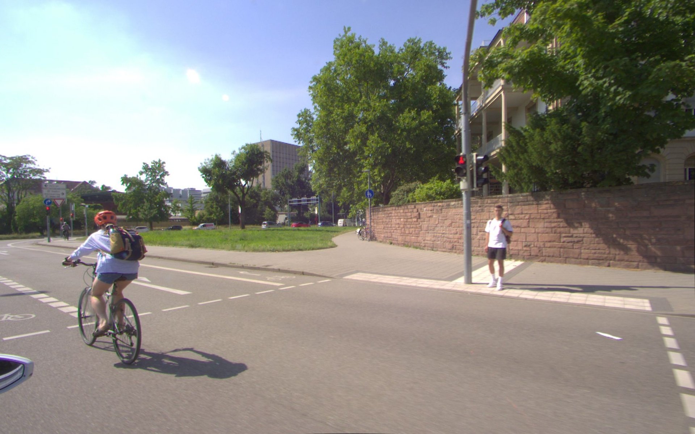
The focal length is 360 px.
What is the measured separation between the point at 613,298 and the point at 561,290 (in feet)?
3.27

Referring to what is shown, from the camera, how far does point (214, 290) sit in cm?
849

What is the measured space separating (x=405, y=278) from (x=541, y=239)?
546 centimetres

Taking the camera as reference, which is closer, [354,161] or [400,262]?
[400,262]

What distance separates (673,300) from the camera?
6.98 meters

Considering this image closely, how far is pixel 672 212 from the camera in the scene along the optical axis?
31.3 feet

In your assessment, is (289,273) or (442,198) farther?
(442,198)

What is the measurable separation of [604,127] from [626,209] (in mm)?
2569

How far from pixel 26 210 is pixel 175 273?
69.4m

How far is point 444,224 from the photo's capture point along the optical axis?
15897 millimetres

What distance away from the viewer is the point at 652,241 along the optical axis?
9.89 meters

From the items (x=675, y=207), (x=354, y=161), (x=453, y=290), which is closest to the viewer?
(x=453, y=290)

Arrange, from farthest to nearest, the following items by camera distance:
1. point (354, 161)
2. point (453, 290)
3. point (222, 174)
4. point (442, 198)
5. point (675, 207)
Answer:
point (222, 174) > point (354, 161) > point (442, 198) > point (675, 207) > point (453, 290)

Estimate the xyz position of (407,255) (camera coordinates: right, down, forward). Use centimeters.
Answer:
(251, 131, 1494)

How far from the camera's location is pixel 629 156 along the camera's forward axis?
31.9 feet

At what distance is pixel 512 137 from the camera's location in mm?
11273

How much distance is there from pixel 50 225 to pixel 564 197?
291 ft

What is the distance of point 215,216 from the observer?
78026 mm

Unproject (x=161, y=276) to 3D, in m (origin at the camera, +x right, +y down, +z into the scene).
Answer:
(-5.71, 1.57, 10.91)

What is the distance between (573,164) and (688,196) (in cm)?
277

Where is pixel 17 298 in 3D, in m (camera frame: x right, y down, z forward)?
(-6.85, 1.50, 7.37)

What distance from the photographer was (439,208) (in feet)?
53.0
